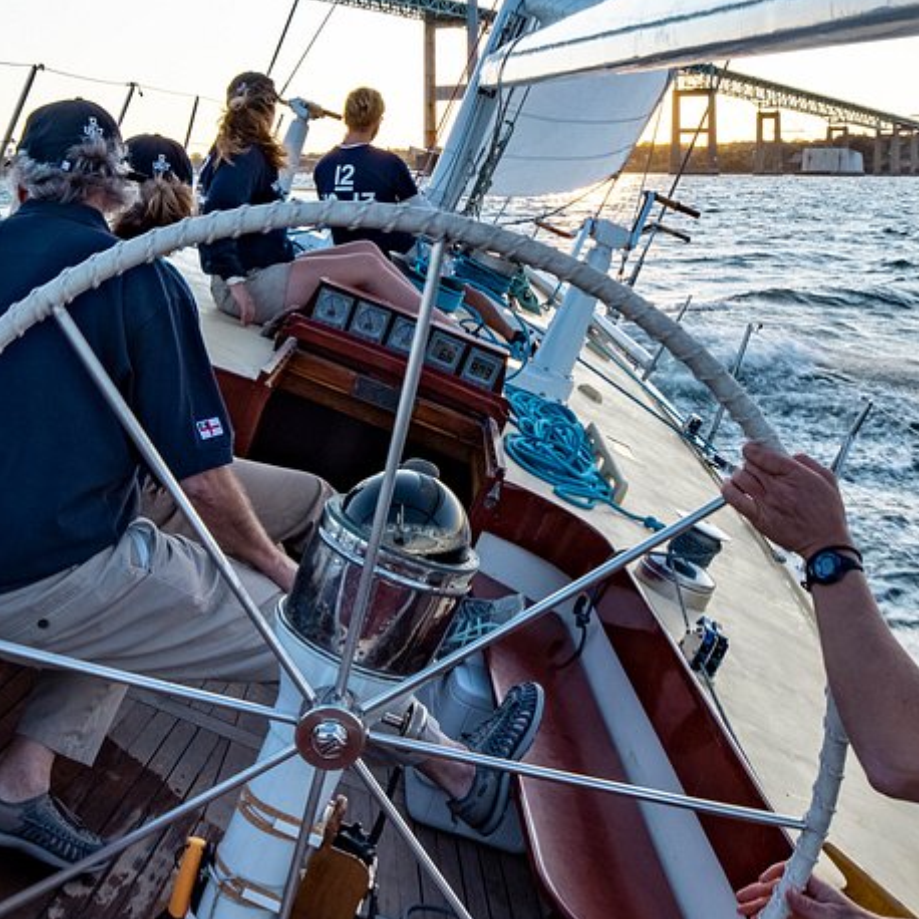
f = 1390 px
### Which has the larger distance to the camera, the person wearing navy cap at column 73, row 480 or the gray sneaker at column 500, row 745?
gray sneaker

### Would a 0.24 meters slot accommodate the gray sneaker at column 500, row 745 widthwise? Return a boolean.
true

